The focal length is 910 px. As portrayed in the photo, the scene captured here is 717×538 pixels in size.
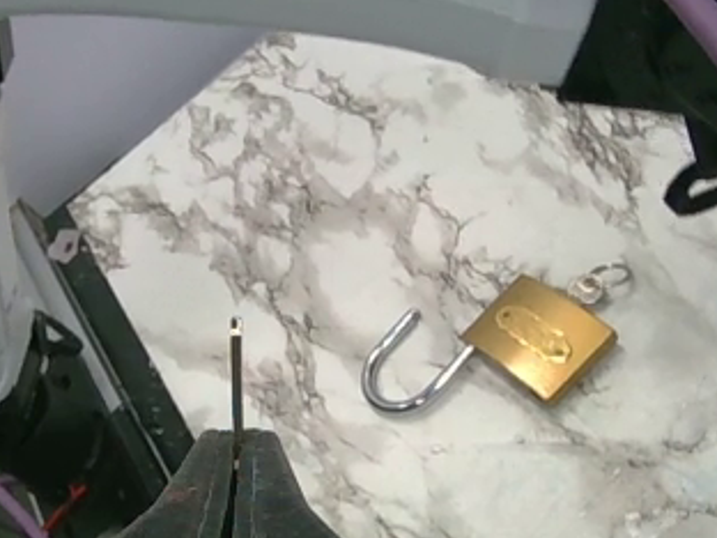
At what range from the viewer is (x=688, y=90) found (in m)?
0.234

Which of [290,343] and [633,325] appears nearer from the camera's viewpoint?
[633,325]

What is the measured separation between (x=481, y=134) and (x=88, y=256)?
330mm

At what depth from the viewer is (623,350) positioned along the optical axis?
1.550 ft

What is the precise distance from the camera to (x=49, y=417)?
528mm

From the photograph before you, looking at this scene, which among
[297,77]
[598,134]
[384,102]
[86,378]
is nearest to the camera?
[598,134]

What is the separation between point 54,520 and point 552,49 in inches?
17.92

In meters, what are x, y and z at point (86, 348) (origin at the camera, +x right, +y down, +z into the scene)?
(-0.199, 0.058, 0.644)

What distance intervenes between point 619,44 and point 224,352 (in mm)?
403

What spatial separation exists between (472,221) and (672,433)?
0.182 meters

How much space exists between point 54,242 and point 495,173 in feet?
1.274

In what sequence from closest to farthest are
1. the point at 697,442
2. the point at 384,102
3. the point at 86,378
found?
the point at 697,442, the point at 86,378, the point at 384,102

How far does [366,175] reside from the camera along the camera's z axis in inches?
24.51

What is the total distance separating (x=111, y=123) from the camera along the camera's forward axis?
792mm

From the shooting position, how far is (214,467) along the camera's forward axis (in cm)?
12.0

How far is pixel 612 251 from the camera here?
20.03 inches

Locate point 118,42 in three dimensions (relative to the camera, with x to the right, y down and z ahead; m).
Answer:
(-0.202, -0.189, 0.755)

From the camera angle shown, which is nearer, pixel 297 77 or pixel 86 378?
pixel 86 378

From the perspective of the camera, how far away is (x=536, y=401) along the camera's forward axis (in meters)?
0.476

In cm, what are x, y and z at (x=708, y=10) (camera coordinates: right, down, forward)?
(7.6, -5.6, 20.7)

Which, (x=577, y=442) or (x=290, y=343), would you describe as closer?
(x=577, y=442)

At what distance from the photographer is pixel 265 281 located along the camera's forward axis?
60.8cm

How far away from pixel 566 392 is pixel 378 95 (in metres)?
0.286
